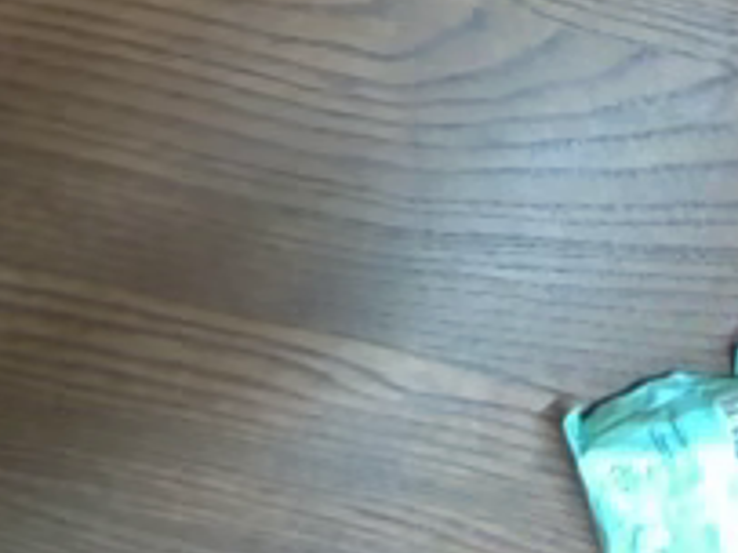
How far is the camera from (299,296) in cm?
40.7

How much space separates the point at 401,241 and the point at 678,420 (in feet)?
0.360

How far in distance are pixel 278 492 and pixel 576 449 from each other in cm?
10.1

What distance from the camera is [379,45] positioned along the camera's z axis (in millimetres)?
402

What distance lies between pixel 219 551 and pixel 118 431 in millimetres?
53

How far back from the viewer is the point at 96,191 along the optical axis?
1.315 ft

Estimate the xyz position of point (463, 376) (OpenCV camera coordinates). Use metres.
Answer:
(0.033, 0.034, 0.412)

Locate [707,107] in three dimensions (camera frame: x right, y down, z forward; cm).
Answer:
(12.0, -6.0, 41.0)

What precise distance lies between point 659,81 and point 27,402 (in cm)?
24.2

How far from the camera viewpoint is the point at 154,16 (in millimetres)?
397

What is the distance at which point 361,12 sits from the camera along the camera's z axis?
40.1 cm

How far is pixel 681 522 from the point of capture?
0.394m

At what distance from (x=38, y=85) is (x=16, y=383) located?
0.100m

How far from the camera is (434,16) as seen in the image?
0.403 m

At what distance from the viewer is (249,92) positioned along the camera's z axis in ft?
1.316

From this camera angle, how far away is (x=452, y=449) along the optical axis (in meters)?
0.414

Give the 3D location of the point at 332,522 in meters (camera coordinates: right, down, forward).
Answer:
(-0.012, 0.082, 0.413)
